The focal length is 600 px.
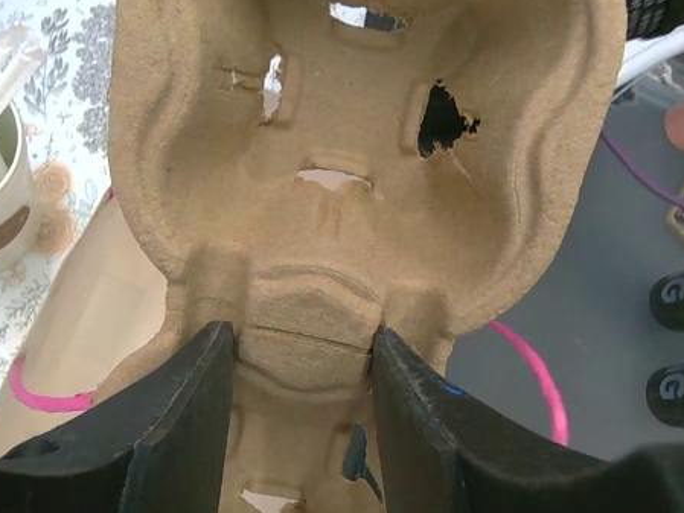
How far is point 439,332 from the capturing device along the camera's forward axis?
14.5 centimetres

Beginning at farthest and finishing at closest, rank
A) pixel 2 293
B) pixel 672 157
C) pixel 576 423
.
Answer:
1. pixel 672 157
2. pixel 576 423
3. pixel 2 293

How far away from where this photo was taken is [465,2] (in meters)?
0.155

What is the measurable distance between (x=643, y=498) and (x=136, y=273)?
19.41 inches

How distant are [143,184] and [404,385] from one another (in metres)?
0.076

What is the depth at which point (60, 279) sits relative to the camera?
0.467m

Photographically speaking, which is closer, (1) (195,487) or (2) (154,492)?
(2) (154,492)

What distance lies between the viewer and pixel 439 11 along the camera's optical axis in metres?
0.160

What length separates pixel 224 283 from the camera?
0.484ft

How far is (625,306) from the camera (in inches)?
27.54

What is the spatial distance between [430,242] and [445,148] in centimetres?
3.0

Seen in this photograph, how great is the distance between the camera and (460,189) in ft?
0.534

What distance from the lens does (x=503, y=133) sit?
0.476 feet

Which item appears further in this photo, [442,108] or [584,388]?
[584,388]

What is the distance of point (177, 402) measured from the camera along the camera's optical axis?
0.091 m

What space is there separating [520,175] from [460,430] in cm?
7.5

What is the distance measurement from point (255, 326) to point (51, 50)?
0.474 metres

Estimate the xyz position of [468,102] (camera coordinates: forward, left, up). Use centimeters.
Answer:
(16.5, -3.4, 4.2)

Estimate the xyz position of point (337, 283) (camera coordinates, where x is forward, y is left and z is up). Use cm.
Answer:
(14.3, 0.1, -0.7)

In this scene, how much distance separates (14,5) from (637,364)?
0.729 meters

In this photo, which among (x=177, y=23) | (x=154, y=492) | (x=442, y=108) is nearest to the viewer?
(x=154, y=492)

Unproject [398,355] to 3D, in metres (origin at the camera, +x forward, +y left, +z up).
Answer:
(0.118, -0.011, -0.019)

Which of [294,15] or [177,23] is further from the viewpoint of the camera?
[294,15]
